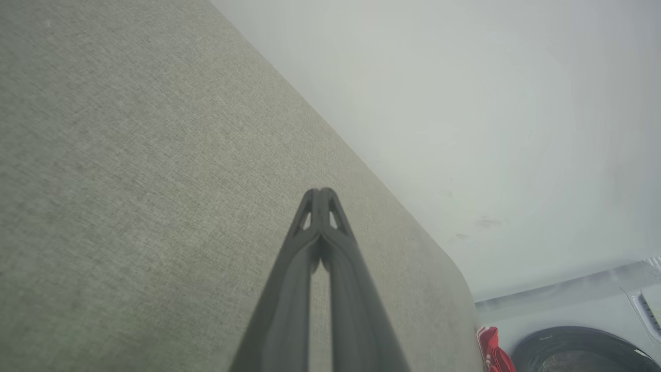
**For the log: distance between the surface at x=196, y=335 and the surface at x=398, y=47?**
56.5 cm

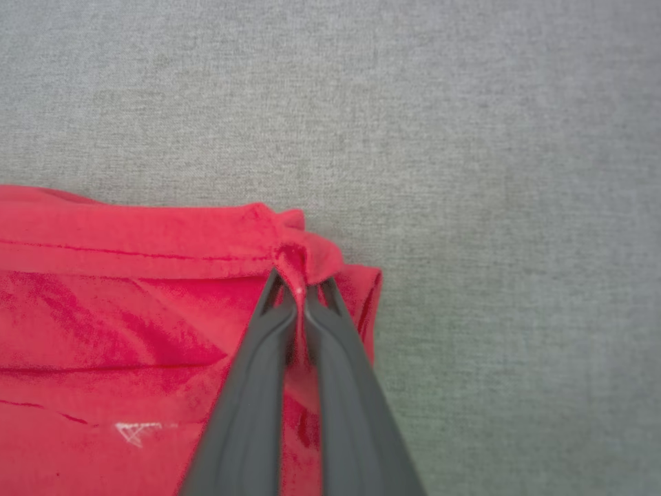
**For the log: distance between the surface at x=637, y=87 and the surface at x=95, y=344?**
25.5 cm

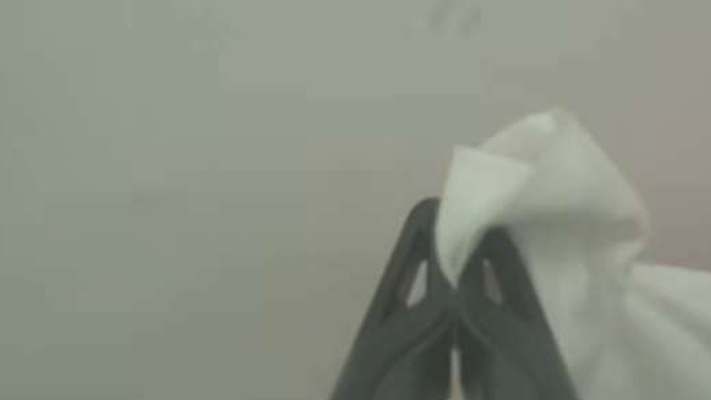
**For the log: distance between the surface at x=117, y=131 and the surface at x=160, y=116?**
1.8 cm

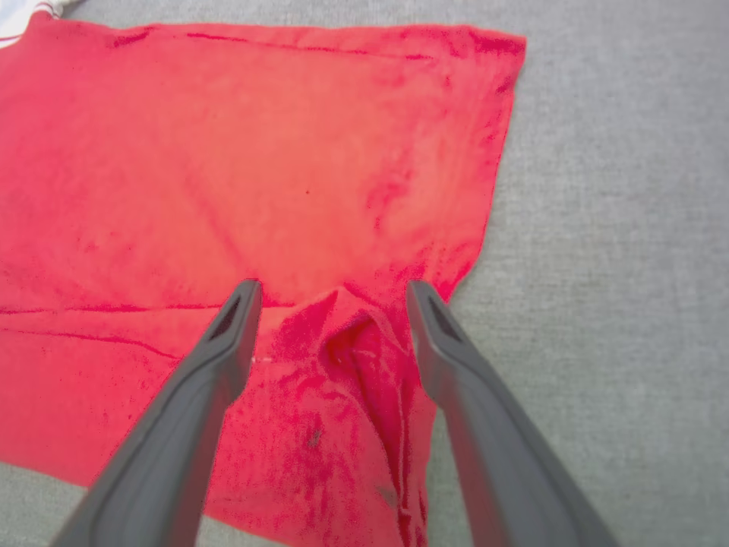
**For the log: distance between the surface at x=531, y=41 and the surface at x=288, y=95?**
12.1 cm

